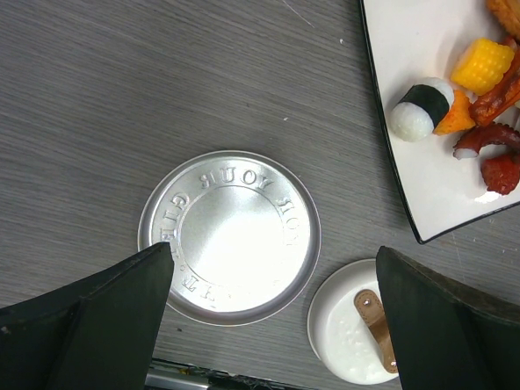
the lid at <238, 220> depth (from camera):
27.2 centimetres
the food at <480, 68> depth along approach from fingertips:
15.4 centimetres
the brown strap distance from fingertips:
15.7 centimetres
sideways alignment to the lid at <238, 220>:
left 3.0 centimetres
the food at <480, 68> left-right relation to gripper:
right
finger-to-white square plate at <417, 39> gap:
21.4 centimetres
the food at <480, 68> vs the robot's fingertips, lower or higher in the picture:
higher
